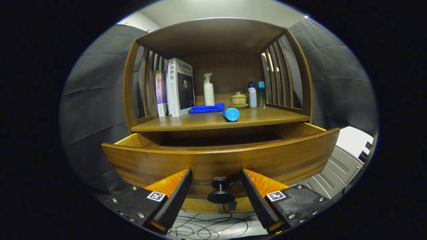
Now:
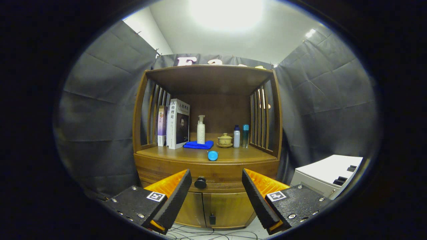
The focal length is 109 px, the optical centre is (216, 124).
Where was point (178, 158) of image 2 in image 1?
[185, 124]
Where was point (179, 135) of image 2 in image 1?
[183, 99]
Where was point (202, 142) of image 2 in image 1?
[212, 103]
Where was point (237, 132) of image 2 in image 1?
[252, 89]
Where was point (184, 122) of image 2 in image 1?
[187, 84]
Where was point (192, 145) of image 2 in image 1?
[200, 109]
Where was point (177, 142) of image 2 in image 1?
[181, 108]
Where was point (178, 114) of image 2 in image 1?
[179, 74]
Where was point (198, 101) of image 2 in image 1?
[202, 62]
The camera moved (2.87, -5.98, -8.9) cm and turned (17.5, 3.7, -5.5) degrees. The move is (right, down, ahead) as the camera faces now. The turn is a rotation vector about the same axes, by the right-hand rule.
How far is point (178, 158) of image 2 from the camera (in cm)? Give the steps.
Match in image 1: (185, 124)
Lens distortion: too large to triangulate
Estimated depth ≈ 34.0 cm
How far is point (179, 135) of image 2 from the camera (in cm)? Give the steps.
Match in image 1: (183, 99)
Lens distortion: too large to triangulate
Estimated depth ≈ 51.6 cm
